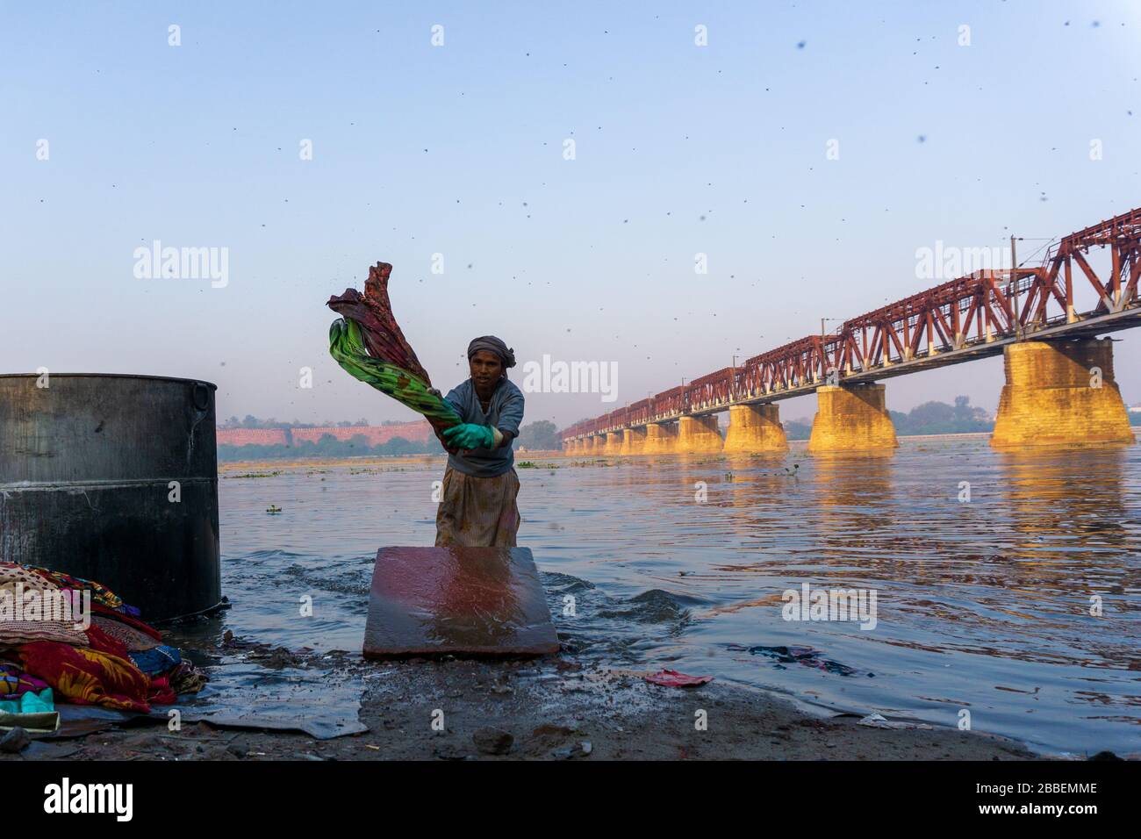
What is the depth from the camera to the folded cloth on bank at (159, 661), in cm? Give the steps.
Opposite edges: (132, 662), (180, 651)
True size across the line of sight ≈ 21.0 cm
Apparent size = sqrt((180 - 132)^2 + (662 - 651)^2) = 49 px
Focal length ≈ 780 px
Distance from the camera = focal length * true size / apparent size = 780 * 21.0 / 49 = 334.3 cm
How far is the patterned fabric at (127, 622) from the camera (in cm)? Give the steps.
Opposite edges: (90, 606), (161, 633)
True size across the line of sight ≈ 35.9 cm
Apparent size = sqrt((161 - 90)^2 + (633 - 606)^2) = 76 px
Distance from the camera = focal length * true size / apparent size = 780 * 35.9 / 76 = 368.4 cm
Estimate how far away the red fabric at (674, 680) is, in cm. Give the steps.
Opposite edges: (645, 675), (707, 683)
True size across the line of sight ≈ 27.3 cm
Apparent size = sqrt((707 - 645)^2 + (683 - 675)^2) = 63 px
Distance from the camera = focal length * true size / apparent size = 780 * 27.3 / 63 = 338.0 cm
